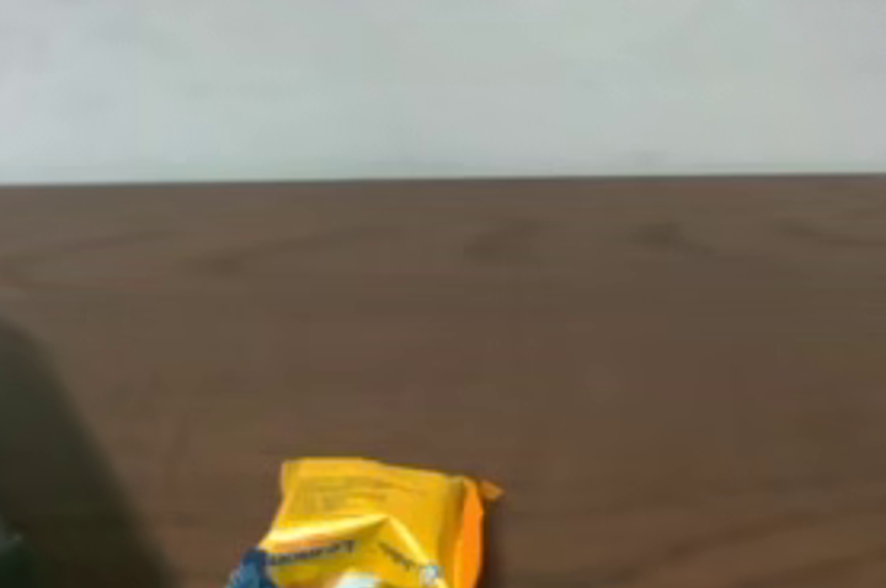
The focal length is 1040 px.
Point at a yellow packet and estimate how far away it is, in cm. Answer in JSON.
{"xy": [369, 544], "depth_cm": 31.1}
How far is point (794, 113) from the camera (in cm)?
60.6
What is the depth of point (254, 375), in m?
0.433
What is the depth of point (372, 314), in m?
0.478
